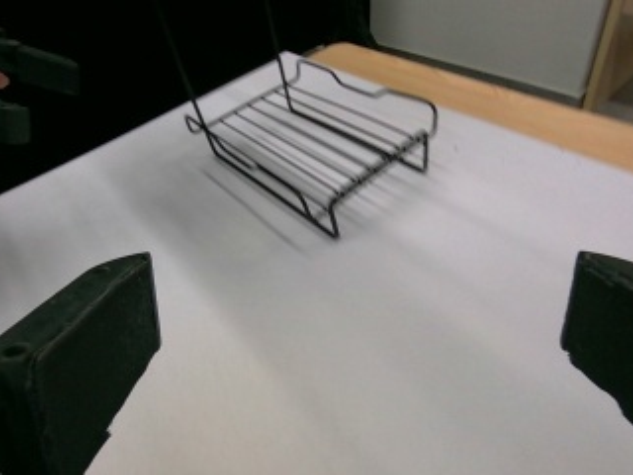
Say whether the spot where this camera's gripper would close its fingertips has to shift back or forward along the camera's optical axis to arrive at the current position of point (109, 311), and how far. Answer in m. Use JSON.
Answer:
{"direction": "back", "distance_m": 0.038}

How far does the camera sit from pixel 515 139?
1.284 feet

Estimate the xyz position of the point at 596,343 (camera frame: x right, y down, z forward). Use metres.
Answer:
(0.056, 0.021, 0.085)

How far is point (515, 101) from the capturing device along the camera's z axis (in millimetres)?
466

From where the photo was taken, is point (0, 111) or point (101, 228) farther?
point (101, 228)

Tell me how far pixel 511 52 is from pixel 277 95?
119.8 cm

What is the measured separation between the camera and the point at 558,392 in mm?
231

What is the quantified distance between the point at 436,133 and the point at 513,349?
9.26 inches

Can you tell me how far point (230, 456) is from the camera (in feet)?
0.785

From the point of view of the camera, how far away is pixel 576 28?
1.224 metres

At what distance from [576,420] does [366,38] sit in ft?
5.334

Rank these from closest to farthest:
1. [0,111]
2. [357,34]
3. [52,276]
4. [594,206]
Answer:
1. [0,111]
2. [594,206]
3. [52,276]
4. [357,34]

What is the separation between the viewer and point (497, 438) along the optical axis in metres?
0.221

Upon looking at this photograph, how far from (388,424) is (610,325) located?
178 millimetres

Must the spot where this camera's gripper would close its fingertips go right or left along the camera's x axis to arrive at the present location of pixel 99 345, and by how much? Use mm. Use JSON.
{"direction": "left", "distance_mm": 46}

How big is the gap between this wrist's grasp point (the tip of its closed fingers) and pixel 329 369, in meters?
0.171

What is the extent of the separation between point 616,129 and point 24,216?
594mm

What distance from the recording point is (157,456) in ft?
0.809

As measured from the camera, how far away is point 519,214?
1.067ft

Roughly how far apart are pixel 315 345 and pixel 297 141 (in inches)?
9.60

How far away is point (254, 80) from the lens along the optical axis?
1.903 feet

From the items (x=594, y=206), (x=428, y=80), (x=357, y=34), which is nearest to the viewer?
(x=594, y=206)

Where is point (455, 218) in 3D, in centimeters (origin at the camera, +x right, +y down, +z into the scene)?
(10.9, -1.5, 33.5)

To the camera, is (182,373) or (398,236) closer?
(182,373)

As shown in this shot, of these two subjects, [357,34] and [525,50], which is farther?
[357,34]

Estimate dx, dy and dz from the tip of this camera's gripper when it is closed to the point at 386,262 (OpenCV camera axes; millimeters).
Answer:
(42, 12, 205)

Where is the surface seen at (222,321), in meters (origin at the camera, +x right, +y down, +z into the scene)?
(-0.066, 0.060, 0.305)
